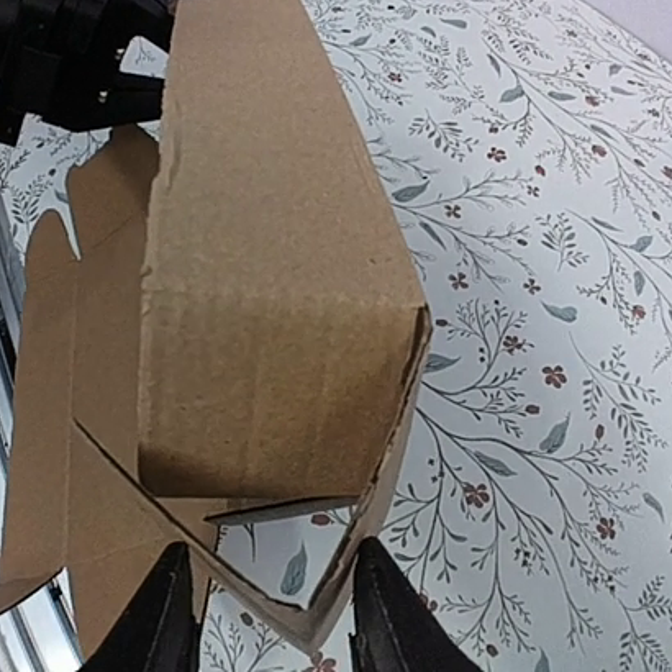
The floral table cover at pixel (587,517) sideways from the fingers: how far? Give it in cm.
Seen from the wrist camera, the floral table cover at pixel (587,517) is offset from the fingertips by 19.2 cm right.
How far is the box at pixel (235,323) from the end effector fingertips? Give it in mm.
From the end effector fingertips to the box at pixel (235,323) it is 45 mm.
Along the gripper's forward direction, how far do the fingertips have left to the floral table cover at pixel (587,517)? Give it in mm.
Only counting the approach direction, the floral table cover at pixel (587,517) is forward of the fingertip plane by 125 mm.
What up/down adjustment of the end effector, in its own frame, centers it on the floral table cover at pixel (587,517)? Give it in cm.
For the arm to point straight at the floral table cover at pixel (587,517), its up/down shift in the tool frame is 15.9 cm down.
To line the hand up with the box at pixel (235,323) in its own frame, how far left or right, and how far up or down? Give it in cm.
To center the box at pixel (235,323) on the tool axis, the gripper moves 0.6 cm left and 4.1 cm up.
